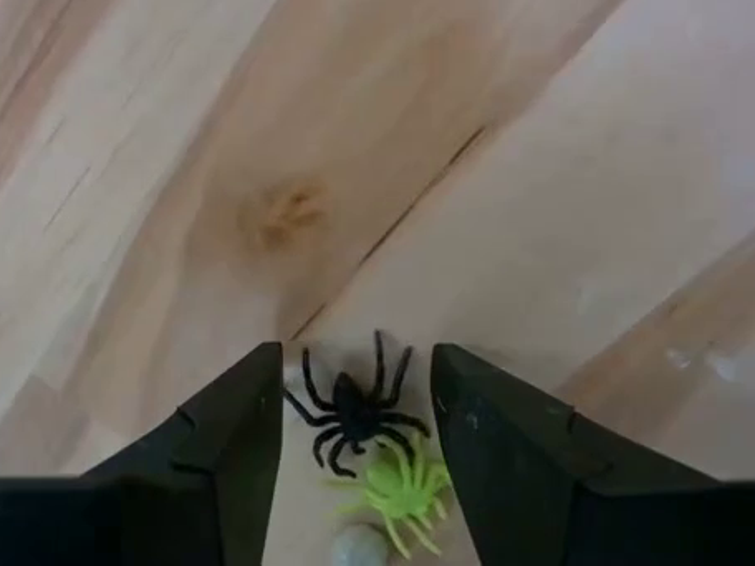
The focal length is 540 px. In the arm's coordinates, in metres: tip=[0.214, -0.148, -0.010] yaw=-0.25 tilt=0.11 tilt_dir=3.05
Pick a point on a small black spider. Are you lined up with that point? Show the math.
Small black spider: at (360, 417)
Going straight down, the gripper lands at: (360, 364)
Gap right in the picture ≈ 0.000 m
Gap up in the picture ≈ -0.012 m
Picture right, in the arm's axes = (cos(yaw), sin(yaw)) = (cos(-0.25), sin(-0.25)) = (0.969, -0.247)
Picture up, in the arm's axes = (-sin(yaw), cos(yaw)) = (0.247, 0.969)
Move = gap right * picture right + gap up * picture up = 0.000 * (0.969, -0.247) + (-0.012) * (0.247, 0.969) = (-0.003, -0.012) m
Goal = tip + move = (0.214, -0.148) + (-0.003, -0.012) = (0.211, -0.160) m
Length of the move = sqrt((-0.003)^2 + (-0.012)^2) = 0.012 m
Lined up (within 0.02 m)? 0.012 < 0.02, so yes
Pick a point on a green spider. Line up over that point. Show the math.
Green spider: at (403, 485)
Going straight down, the gripper lands at: (360, 364)
Gap right in the picture ≈ 0.011 m
Gap up in the picture ≈ -0.029 m
Picture right, in the arm's axes = (cos(yaw), sin(yaw)) = (cos(-0.25), sin(-0.25)) = (0.969, -0.247)
Picture up, in the arm's axes = (-sin(yaw), cos(yaw)) = (0.247, 0.969)
Move = gap right * picture right + gap up * picture up = 0.011 * (0.969, -0.247) + (-0.029) * (0.247, 0.969) = (0.003, -0.031) m
Goal = tip + move = (0.214, -0.148) + (0.003, -0.031) = (0.217, -0.179) m
Length of the move = sqrt(0.003^2 + (-0.031)^2) = 0.031 m
Lined up before moving (within 0.02 m)? 0.031 >= 0.02, so no
